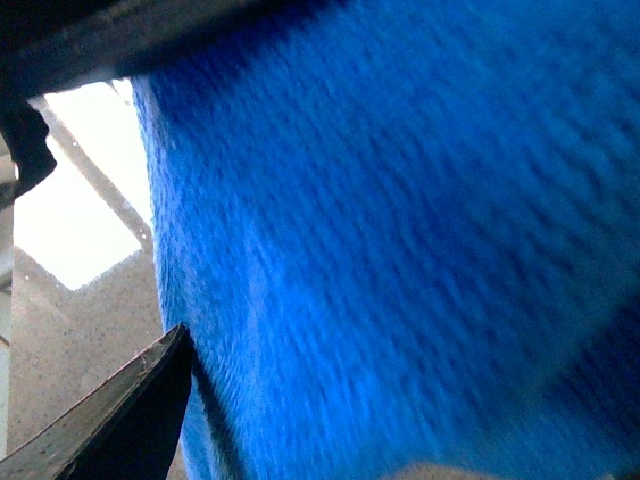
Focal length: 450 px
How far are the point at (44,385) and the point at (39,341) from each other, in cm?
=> That's roughly 7.2cm.
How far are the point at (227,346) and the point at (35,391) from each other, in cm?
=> That's roughly 54.4cm.
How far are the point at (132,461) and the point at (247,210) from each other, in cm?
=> That's roughly 4.7cm.
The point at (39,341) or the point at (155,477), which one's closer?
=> The point at (155,477) sits closer.
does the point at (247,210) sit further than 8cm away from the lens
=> No
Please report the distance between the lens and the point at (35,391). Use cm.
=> Around 50.9cm.
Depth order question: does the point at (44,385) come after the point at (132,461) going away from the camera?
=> Yes
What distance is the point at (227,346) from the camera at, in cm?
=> Roughly 8.0cm from the viewpoint.
